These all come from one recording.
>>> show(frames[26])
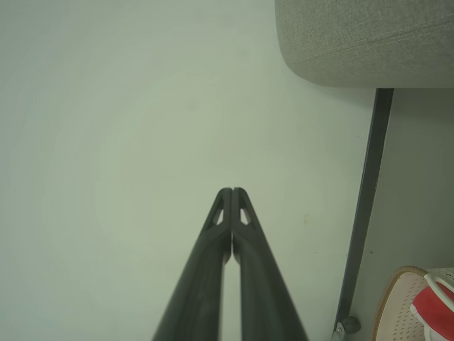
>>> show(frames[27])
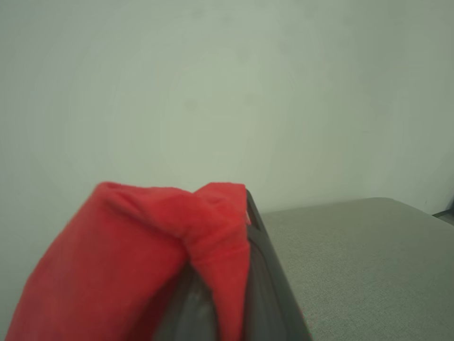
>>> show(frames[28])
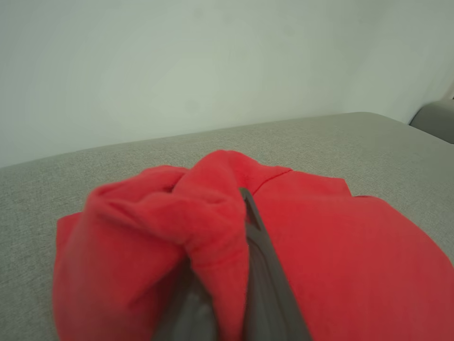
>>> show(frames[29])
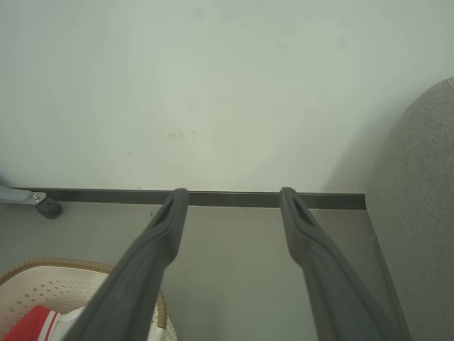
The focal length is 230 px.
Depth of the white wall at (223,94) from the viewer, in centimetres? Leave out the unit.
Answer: 41.5
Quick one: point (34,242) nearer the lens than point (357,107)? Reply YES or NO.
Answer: NO.
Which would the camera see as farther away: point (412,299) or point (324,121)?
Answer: point (324,121)
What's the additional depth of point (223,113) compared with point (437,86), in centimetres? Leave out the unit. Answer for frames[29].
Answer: 16.1
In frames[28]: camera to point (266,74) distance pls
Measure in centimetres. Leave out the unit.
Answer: 46.3
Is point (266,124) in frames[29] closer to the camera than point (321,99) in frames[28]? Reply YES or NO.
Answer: YES.
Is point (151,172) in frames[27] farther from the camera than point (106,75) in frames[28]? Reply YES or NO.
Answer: YES.
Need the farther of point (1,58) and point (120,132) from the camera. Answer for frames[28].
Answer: point (120,132)
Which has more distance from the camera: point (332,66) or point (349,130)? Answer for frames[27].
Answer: point (349,130)
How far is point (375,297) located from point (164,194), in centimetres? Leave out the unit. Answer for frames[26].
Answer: 70.3
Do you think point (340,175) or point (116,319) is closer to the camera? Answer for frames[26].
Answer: point (340,175)
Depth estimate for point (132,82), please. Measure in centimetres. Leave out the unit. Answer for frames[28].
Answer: 34.4
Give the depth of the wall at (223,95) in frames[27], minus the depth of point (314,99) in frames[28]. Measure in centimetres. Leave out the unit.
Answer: -8.7
